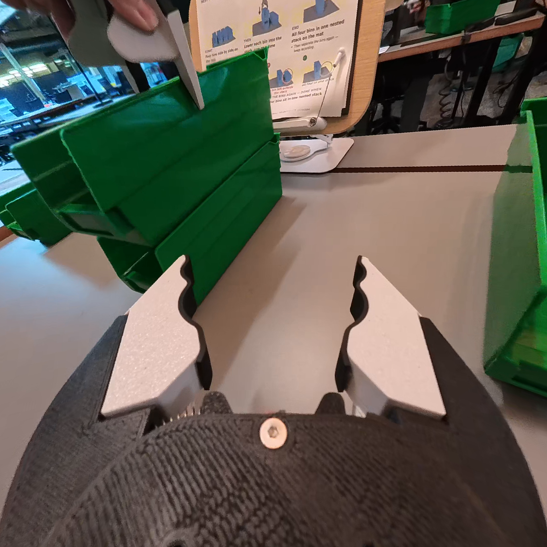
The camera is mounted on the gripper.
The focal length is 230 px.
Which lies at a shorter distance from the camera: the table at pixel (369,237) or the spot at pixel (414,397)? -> spot at pixel (414,397)
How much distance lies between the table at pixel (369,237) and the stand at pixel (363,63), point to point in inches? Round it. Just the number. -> 10
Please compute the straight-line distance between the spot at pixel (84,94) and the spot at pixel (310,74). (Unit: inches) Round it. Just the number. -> 219
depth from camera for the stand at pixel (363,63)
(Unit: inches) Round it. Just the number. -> 13
